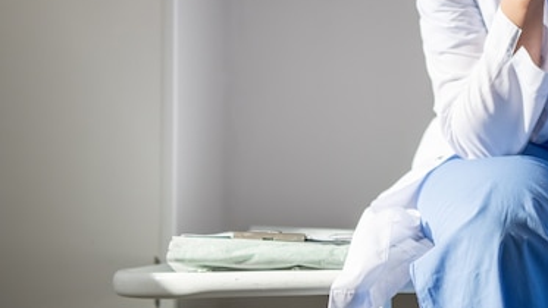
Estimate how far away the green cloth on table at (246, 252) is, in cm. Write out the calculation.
Opposite edges: (166, 252), (346, 252)
Physical size: about 22.5 cm
Size in pixels = 346 - 166 = 180 px
Focal length: about 2810 px
Distance = focal length * physical size / size in pixels = 2810 * 22.5 / 180 = 351.2 cm
